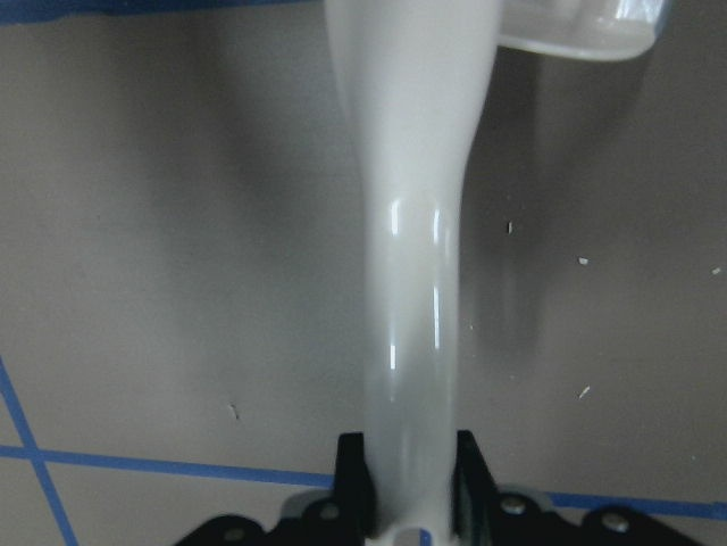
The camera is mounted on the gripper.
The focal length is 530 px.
Input: Quick check: how far is the surface at <377, 176> from the surface at <226, 478>?
[a] 13 centimetres
[b] 45 centimetres
[c] 24 centimetres
[d] 82 centimetres
Output: [c] 24 centimetres
Input: How far into the scene is the surface at <95, 457>, counting from the camera?
[a] 59 centimetres
[b] 31 centimetres
Output: [b] 31 centimetres
Input: How far is the surface at <264, 292> from me, looking through this camera?
[a] 24 centimetres
[b] 46 centimetres
Output: [a] 24 centimetres
Input: I want to know how far the surface at <377, 176> is from the camera.
[a] 17 centimetres
[b] 38 centimetres
[c] 12 centimetres
[d] 26 centimetres
Output: [c] 12 centimetres
Input: Range to the surface at <443, 455>?
[a] 13 centimetres
[b] 8 centimetres
[c] 21 centimetres
Output: [a] 13 centimetres
Input: If I'm looking through this camera, how far away is the surface at <70, 320>?
[a] 27 centimetres
[b] 15 centimetres
[c] 8 centimetres
[d] 4 centimetres
Output: [a] 27 centimetres
Input: How distant is the surface at <264, 292> from the surface at <95, 457>?
[a] 11 centimetres
[b] 24 centimetres
[c] 17 centimetres
Output: [c] 17 centimetres
